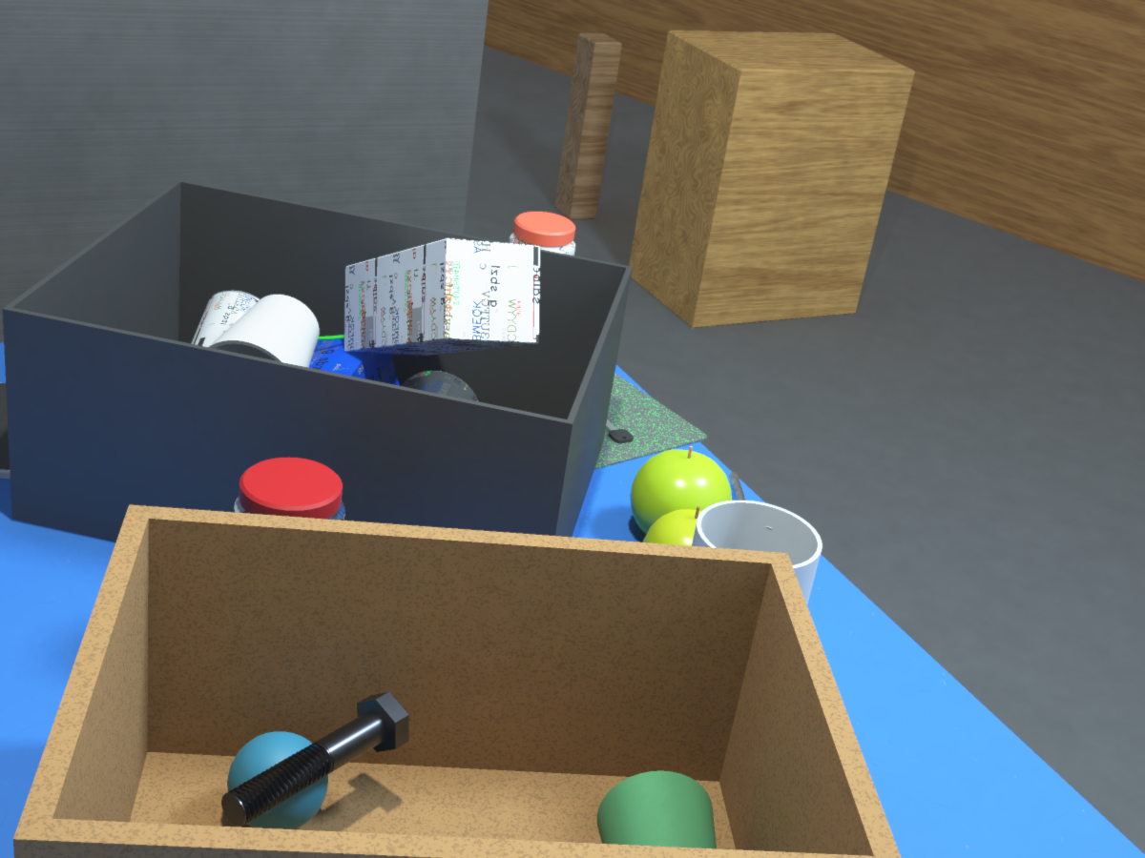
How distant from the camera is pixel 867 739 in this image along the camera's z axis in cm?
101.2

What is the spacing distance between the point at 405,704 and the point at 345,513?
192 mm

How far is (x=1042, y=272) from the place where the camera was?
397.4 cm

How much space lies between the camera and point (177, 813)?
0.86 m

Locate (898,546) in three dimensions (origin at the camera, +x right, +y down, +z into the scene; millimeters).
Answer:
(569, 206, 2602)

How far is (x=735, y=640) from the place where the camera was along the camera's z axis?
0.90 metres

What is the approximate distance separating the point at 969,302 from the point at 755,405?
0.96 m

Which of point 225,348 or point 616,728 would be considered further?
point 225,348

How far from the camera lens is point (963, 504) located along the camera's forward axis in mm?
2770

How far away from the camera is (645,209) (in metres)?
3.44

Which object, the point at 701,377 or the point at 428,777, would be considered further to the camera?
the point at 701,377

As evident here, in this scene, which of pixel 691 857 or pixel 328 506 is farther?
pixel 328 506

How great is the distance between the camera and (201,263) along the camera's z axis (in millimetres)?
1312

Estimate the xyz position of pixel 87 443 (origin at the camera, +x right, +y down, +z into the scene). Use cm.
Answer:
(-34.5, 1.1, 105.9)

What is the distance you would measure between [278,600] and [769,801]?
0.30 m

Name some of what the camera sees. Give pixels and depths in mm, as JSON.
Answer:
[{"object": "box", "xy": [444, 298], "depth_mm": 1043}, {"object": "bolt", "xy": [321, 758], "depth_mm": 825}]

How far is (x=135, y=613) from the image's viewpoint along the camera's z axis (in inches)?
31.60

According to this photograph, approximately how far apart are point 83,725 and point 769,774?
0.38 m
